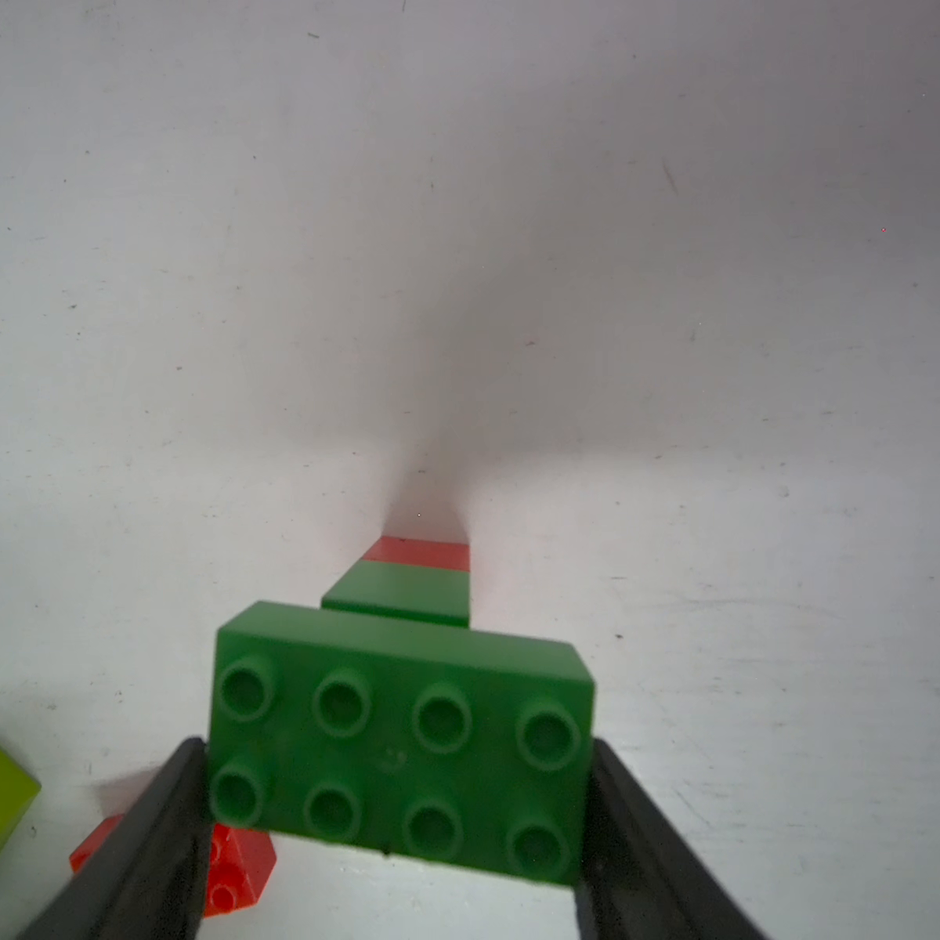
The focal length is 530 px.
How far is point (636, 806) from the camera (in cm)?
7.5
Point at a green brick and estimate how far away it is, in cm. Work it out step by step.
Position in the image: (401, 735)
Opposite edges: (212, 714), (588, 766)
Span in the image = sqrt((588 - 212)**2 + (766 - 714)**2) = 380 px
True span ~ 5.9 cm
Distance = focal length * true span / span in the image = 530 * 5.9 / 380 = 8.2 cm
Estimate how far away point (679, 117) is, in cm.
17.2
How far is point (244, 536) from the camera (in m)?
0.20
